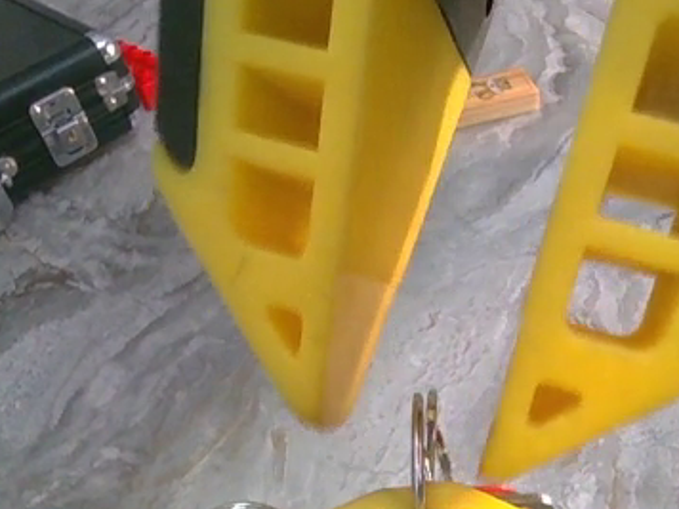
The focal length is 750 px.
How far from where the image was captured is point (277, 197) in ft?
0.31

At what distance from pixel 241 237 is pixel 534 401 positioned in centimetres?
3.9

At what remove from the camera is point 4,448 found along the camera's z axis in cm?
32.8

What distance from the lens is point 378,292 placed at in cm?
10.4

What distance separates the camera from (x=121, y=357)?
0.35 meters

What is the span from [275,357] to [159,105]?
1.29 inches

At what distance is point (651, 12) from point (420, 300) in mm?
287

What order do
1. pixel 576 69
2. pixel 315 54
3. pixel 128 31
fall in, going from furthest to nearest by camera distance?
pixel 128 31 → pixel 576 69 → pixel 315 54

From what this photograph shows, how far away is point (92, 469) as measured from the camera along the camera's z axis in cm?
31.4

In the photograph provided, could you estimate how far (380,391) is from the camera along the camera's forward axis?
318mm

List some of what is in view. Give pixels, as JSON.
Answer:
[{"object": "thin silvery keyring", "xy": [433, 439]}]

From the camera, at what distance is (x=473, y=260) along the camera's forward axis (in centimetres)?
36.3

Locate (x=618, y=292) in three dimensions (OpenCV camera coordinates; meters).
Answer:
(0.128, 0.017, 0.333)

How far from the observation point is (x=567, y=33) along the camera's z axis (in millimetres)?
499

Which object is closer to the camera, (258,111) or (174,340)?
(258,111)

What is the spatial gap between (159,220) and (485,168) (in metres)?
0.18

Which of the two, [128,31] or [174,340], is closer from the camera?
[174,340]

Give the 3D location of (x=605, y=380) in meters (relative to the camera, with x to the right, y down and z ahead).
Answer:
(0.028, 0.013, 0.077)
